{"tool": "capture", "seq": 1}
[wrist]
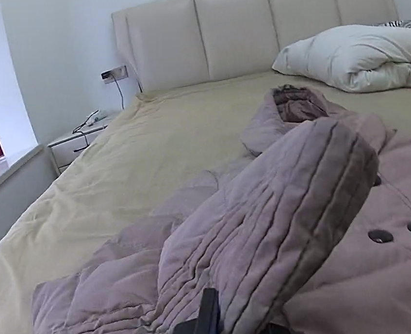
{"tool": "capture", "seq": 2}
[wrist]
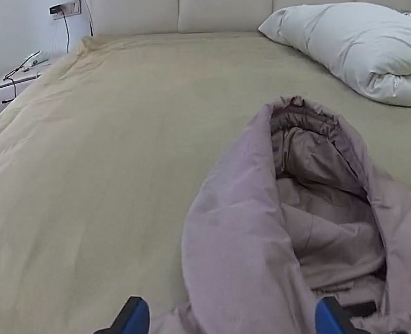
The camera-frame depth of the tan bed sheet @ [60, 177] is 0.38 m.
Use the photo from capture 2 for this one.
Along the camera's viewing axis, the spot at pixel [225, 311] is 0.17 m out.
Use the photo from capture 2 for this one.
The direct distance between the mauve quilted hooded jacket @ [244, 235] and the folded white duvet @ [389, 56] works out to 0.64 m.
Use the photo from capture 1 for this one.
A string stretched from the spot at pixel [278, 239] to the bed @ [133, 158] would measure 0.62 m.
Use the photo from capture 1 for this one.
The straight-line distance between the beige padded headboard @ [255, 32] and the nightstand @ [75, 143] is 1.22 m.
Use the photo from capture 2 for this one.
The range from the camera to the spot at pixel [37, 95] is 0.71 m.
